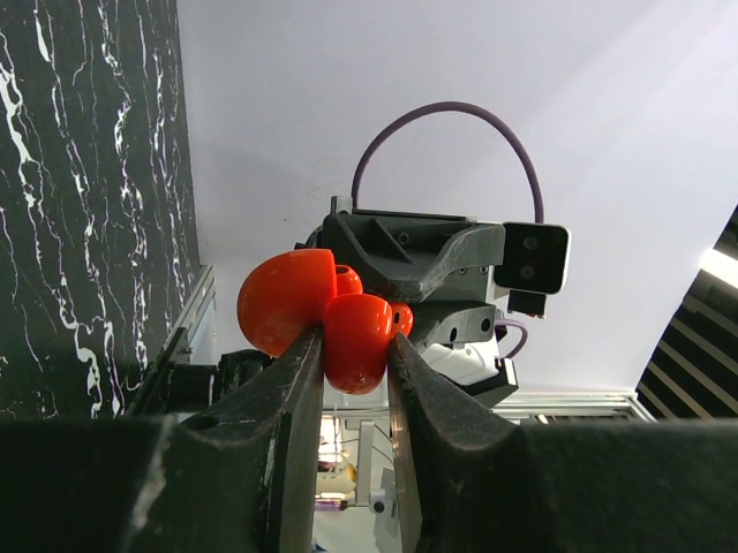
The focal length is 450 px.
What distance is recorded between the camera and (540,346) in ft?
3.090

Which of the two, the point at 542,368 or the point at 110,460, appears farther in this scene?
the point at 542,368

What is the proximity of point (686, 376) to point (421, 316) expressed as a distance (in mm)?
2532

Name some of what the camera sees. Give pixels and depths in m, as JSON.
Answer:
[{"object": "red charging case", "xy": [288, 302], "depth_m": 0.150}]

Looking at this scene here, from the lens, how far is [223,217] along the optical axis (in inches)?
30.14

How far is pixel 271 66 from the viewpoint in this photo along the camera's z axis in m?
0.660

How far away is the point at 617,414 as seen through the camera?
1.003 m

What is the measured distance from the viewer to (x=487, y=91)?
2.280ft

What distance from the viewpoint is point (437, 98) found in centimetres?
69.5

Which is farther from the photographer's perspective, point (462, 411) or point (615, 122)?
point (615, 122)

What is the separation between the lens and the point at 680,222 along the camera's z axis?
32.40 inches

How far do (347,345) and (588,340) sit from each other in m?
0.946

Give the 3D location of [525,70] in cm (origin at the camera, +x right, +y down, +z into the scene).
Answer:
(25.1, -31.9, 68.4)

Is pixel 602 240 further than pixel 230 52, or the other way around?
pixel 602 240

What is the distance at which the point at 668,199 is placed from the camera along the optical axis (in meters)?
0.799

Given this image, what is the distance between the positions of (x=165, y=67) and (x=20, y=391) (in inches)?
16.80

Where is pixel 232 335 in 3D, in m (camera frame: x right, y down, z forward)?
(-0.252, 0.110, 0.887)

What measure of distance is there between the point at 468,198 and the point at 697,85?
15.44 inches
